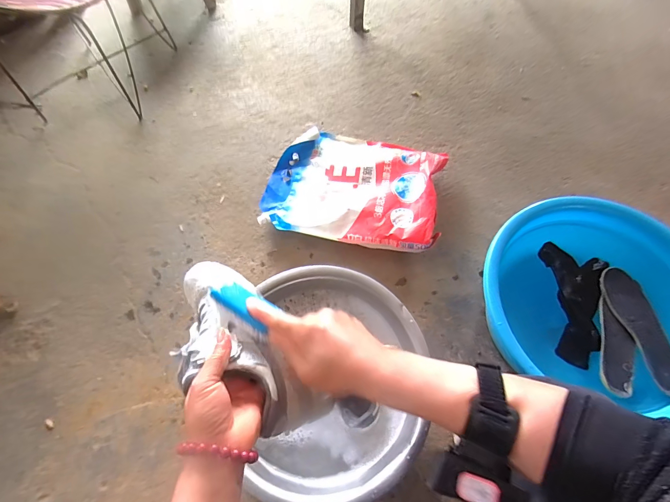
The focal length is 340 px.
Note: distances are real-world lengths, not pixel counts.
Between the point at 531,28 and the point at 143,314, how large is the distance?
1.737 meters

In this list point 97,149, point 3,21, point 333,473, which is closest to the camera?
point 333,473

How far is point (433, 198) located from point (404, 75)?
59.2 centimetres

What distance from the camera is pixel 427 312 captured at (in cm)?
84.3

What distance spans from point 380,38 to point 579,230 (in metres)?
0.982

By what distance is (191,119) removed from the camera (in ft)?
3.568

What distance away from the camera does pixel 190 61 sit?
122.5 centimetres

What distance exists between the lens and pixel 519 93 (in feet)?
3.925

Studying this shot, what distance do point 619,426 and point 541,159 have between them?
1.042m

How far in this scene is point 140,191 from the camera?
0.979 m

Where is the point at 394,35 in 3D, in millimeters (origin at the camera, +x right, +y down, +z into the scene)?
(227, -821, 1307)

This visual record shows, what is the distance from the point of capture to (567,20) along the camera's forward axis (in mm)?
1418

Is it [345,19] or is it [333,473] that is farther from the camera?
[345,19]

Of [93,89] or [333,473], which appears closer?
[333,473]

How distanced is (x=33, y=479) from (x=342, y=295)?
0.737 m

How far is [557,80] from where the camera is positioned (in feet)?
3.983

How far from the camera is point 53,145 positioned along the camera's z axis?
104.0 centimetres

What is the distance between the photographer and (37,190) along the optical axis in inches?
38.37

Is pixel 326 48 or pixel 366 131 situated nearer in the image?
pixel 366 131

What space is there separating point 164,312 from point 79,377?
21.5 cm

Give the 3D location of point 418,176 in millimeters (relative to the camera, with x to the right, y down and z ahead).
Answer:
(220, -194, 903)

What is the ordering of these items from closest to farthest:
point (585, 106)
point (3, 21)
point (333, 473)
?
1. point (333, 473)
2. point (585, 106)
3. point (3, 21)

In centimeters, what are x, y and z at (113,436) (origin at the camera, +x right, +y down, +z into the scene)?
(-46.7, 39.1, 72.5)
